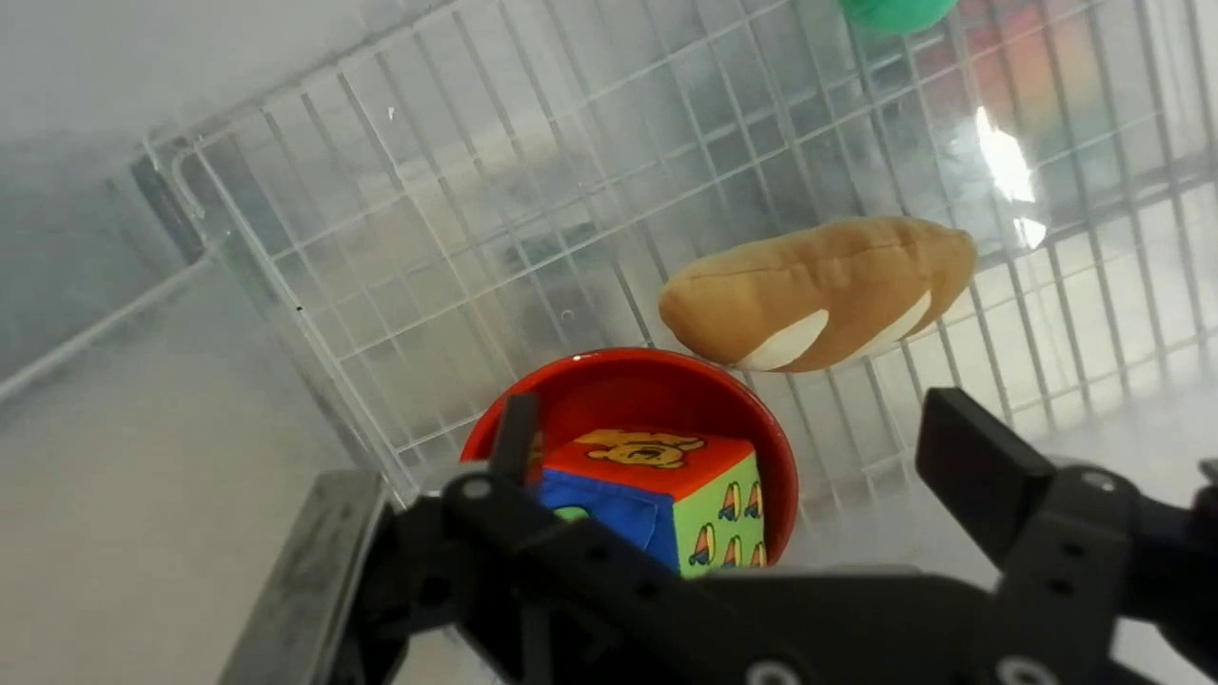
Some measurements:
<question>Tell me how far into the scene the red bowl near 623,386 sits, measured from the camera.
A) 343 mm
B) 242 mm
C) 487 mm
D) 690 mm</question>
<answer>A</answer>
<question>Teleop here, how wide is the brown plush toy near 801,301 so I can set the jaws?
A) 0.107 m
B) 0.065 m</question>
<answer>B</answer>
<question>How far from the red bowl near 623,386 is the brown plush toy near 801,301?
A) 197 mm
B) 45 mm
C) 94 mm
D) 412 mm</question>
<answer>C</answer>
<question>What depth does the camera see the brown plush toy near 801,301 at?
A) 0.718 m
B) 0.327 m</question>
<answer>B</answer>
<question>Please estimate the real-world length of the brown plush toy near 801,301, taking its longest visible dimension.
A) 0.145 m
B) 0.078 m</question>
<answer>A</answer>
